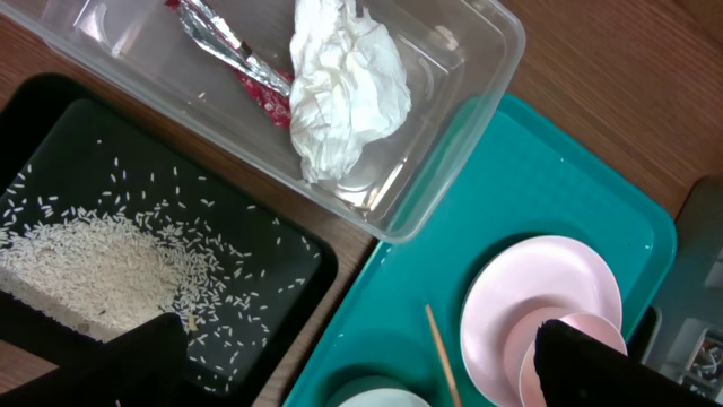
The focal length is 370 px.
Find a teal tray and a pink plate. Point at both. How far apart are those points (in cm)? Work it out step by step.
Teal tray: pixel (536, 188), depth ≈ 38.6 cm
Pink plate: pixel (548, 273), depth ≈ 38.6 cm
Offset in the image plane ≈ 9.1 cm
Depth offset = 38.6 − 38.6 = 0.0 cm
Straight-line distance = √(offset in the image plane² + depth offset²) = √(9.1² + 0.0²) = 9.1 cm
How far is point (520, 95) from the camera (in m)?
0.38
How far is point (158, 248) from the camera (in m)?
0.32
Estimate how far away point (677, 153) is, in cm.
42.0
